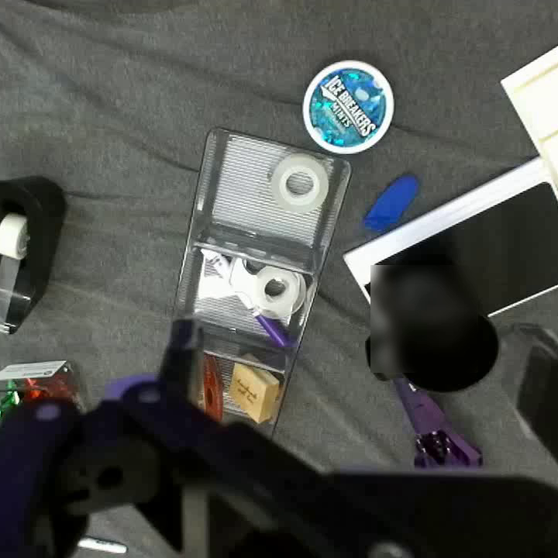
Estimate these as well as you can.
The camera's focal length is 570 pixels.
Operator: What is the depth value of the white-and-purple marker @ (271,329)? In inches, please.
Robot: roughly 23.5 in
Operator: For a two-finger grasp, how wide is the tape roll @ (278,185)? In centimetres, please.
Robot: roughly 5.5 cm
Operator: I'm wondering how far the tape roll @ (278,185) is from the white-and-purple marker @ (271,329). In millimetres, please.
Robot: roughly 152 mm
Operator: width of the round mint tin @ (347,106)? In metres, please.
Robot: roughly 0.079 m
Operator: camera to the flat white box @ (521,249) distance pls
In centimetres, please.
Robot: roughly 54.6 cm
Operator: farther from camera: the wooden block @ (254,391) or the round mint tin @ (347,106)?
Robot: the wooden block
